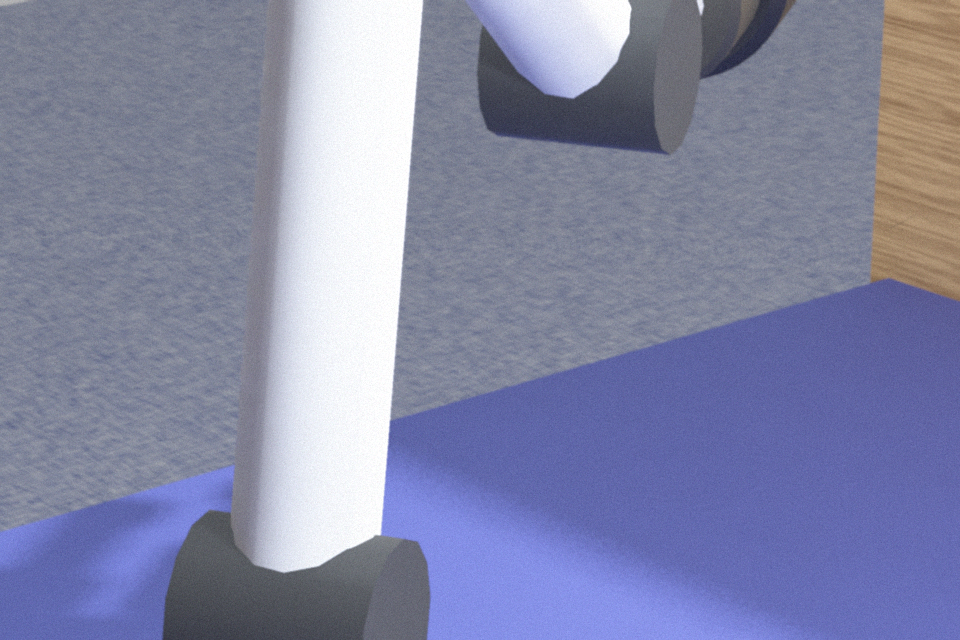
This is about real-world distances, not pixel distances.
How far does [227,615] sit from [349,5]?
0.17m

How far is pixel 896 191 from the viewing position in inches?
64.27

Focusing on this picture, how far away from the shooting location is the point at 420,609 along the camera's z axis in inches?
37.65

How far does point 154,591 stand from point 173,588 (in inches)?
13.81

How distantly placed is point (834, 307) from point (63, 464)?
2399 millimetres

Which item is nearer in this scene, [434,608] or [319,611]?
[319,611]

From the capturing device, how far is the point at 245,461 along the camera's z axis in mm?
931

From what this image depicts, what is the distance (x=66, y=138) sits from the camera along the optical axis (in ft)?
17.04

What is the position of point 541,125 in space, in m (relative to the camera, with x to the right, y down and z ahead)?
(0.020, -0.062, 1.083)

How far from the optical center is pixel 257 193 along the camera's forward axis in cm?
92.7

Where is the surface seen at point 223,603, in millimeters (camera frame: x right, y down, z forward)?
(-70, 78, 927)

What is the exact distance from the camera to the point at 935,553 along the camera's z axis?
132.4cm

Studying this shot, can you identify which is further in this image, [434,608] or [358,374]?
[434,608]

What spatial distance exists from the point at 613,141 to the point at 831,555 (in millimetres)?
299

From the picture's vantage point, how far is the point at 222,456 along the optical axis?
393.8 centimetres

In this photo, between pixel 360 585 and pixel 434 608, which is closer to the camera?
pixel 360 585

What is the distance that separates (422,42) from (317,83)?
4.89 m

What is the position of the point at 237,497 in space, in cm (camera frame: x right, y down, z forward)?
(-6.7, 4.9, 93.6)

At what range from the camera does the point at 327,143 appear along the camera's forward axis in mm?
910

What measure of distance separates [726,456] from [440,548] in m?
0.16

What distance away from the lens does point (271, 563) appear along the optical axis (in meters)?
0.93
